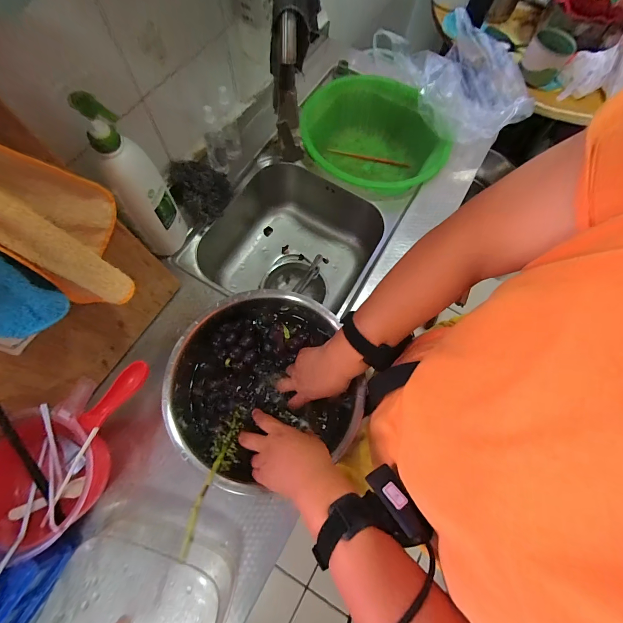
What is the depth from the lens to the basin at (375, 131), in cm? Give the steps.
Edge pixels: (302, 142), (450, 143)
Physical span across the view ≈ 37.1 cm
Span in the image = √((450 − 302)² + (143 − 142)²) = 148 px
Focal length ≈ 320 px
Distance = focal length × physical span ÷ span in the image = 320 × 37.1 ÷ 148 = 80.2 cm
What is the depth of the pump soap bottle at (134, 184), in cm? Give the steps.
Edge pixels: (83, 90), (171, 256)
Physical span across the view ≈ 29.7 cm
Span in the image = √((171 − 83)² + (256 − 90)²) = 188 px
Distance = focal length × physical span ÷ span in the image = 320 × 29.7 ÷ 188 = 50.6 cm
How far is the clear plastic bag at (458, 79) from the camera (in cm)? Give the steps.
Edge pixels: (380, 29), (474, 140)
Physical span across the view ≈ 34.5 cm
Span in the image = √((474 − 380)² + (140 − 29)²) = 145 px
Distance = focal length × physical span ÷ span in the image = 320 × 34.5 ÷ 145 = 76.1 cm
